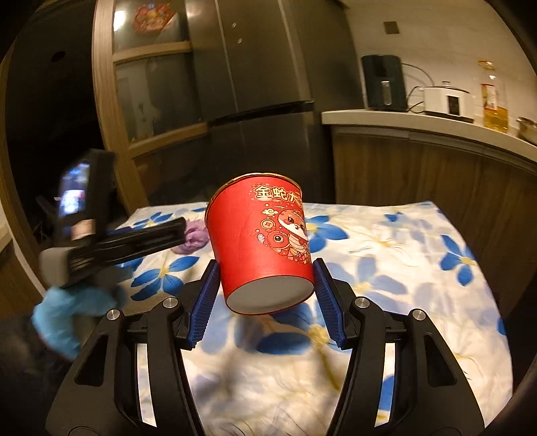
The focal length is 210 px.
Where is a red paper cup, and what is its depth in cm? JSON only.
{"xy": [254, 217], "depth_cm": 11.4}
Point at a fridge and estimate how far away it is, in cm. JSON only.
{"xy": [273, 64], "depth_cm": 62.3}
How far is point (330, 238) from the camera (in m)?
0.275
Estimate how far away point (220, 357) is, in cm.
14.3
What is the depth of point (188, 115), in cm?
114.4
